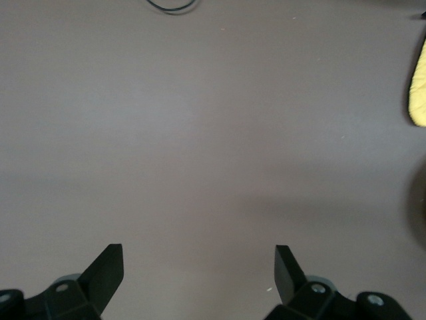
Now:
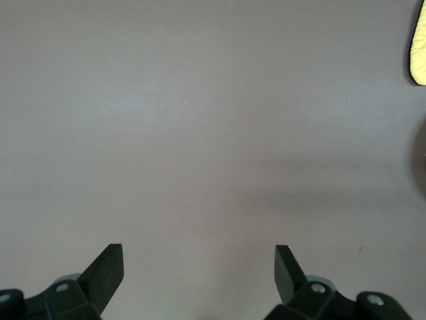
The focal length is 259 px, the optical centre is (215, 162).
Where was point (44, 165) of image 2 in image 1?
[13, 182]
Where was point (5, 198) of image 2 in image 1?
out of view
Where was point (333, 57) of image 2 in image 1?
[328, 89]
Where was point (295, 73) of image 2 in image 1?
[286, 104]
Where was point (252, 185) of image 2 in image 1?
[234, 220]
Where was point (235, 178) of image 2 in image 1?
[217, 211]
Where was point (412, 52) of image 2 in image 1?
[411, 91]
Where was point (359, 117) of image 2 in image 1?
[352, 154]
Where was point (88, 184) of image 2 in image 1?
[59, 206]
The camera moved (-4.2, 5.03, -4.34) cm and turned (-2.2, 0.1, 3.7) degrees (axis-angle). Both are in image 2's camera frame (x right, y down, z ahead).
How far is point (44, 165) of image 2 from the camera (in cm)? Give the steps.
Match in image 1: (13, 182)
Lens distortion: small
Without the rotation = (13, 182) rotated by (2.2, -0.1, -3.7) degrees = (14, 185)
Parallax in x = 14 - 44 = -30 px
Pixels from centre = 14 - 215 = -201 px
Depth = (focal length * move right - pixels from centre * move ahead) / parallax = (259 * (-4.2) - (-201) * (-4.34)) / (-30) = (-1087.8 - 872.34) / (-30) = -1960.14 / (-30) = 65.3 cm
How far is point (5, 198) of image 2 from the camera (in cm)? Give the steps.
Match in image 1: out of view, so can't triangulate
Estimated depth: about 67.5 cm
